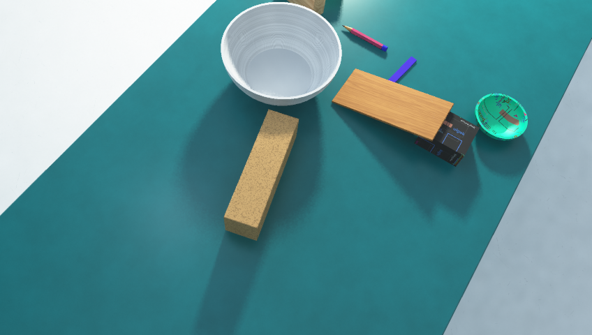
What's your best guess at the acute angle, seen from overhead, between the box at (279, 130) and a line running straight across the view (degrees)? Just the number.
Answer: 72
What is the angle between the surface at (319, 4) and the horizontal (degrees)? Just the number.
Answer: 90
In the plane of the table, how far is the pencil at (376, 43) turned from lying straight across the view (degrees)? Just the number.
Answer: 33
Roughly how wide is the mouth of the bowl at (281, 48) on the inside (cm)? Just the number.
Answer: 17.6
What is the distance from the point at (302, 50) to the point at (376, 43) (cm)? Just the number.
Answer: 13.1
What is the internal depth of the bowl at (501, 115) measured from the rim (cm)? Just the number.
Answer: 2.2
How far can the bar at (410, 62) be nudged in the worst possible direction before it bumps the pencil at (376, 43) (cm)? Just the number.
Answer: 3.8
